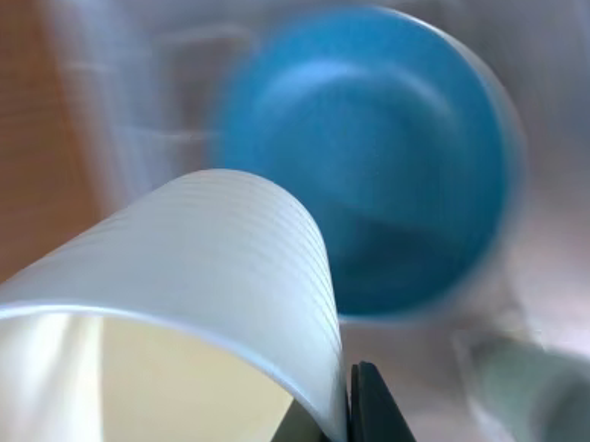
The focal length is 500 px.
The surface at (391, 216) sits 36.2cm from the camera.
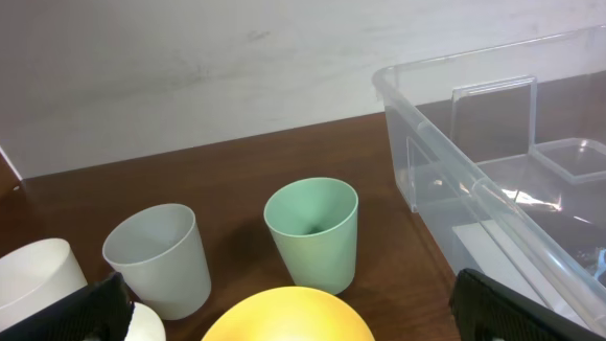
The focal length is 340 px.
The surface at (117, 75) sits 56.8cm from the camera.
